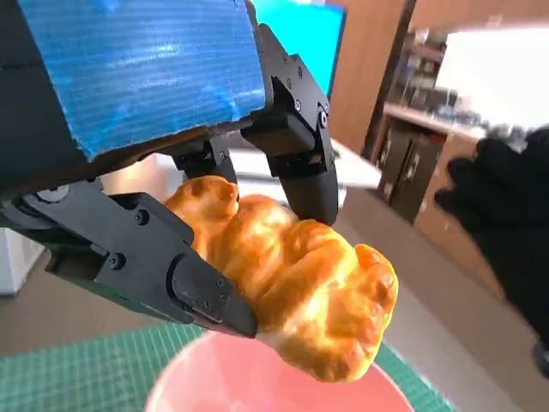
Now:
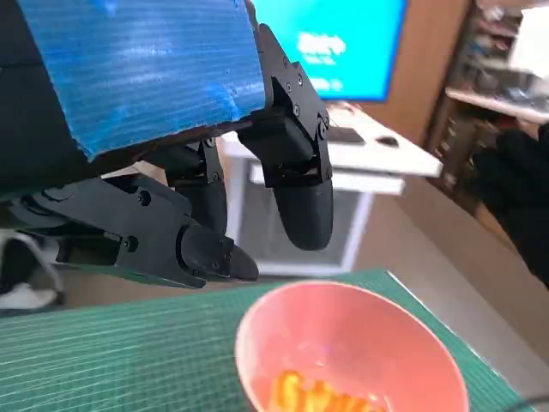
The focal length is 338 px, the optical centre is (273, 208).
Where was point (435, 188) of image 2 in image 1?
[373, 198]
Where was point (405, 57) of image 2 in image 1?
[345, 73]
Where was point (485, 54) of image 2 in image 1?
[416, 74]
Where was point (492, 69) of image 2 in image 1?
[423, 88]
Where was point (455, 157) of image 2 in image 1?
[392, 169]
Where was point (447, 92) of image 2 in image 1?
[385, 107]
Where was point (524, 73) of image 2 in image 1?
[451, 93]
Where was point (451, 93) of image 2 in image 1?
[388, 109]
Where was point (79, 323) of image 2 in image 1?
out of view
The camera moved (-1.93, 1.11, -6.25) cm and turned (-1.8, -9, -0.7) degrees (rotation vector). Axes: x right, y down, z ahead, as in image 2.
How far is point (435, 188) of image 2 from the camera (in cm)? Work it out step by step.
In image 1: (373, 198)
Lens distortion: small
With the camera's turn undone = (373, 198) rotated by (1.8, 9, 0.7) degrees = (434, 188)
Disparity in x = 434 - 435 = -1 px, too small to triangulate
Estimated depth ≈ 325.7 cm
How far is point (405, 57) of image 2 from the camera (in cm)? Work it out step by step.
In image 1: (345, 73)
Lens distortion: small
With the camera's turn undone = (345, 73) rotated by (1.8, 9, 0.7) degrees = (406, 55)
Disparity in y = 55 - 57 = -2 px, too small to triangulate
Estimated depth ≈ 304.5 cm
